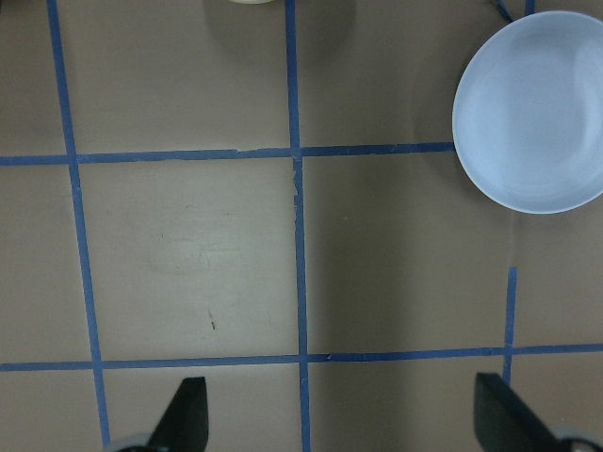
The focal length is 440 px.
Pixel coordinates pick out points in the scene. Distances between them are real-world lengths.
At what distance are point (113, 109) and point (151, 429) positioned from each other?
376 millimetres

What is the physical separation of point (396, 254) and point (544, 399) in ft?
0.85

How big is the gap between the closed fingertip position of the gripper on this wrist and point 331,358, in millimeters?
366

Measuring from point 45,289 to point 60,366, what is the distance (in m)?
0.10

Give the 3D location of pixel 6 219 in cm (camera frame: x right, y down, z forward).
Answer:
(-32.7, -0.9, 47.8)

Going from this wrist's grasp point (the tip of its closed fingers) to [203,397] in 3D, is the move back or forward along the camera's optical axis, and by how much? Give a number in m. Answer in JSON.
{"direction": "back", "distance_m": 0.019}

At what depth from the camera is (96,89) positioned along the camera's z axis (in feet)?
1.49

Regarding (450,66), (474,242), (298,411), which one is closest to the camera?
(450,66)

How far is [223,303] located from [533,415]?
0.41 m

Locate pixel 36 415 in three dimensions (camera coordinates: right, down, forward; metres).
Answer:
(-0.322, 0.226, 0.523)

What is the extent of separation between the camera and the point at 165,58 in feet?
1.47

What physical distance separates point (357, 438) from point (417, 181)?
0.32m

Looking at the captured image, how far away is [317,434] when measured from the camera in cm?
53.2

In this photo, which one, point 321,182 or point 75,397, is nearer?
point 321,182

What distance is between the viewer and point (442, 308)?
504 mm

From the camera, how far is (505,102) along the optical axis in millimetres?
461

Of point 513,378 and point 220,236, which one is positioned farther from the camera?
point 513,378

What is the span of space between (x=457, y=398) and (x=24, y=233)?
1.753 feet

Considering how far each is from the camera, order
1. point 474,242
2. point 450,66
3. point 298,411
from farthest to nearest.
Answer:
1. point 298,411
2. point 474,242
3. point 450,66

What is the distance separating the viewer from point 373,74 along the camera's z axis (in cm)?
45.5

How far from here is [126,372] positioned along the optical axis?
0.51 m

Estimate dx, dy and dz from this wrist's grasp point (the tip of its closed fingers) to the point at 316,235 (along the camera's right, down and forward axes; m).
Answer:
(0.001, -0.048, 0.326)

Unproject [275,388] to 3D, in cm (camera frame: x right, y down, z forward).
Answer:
(-3.4, 19.1, 52.0)

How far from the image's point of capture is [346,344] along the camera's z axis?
1.674ft

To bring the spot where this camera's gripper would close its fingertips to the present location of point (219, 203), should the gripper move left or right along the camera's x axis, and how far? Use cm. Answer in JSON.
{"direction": "left", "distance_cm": 10.5}

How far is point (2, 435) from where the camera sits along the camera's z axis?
527 millimetres
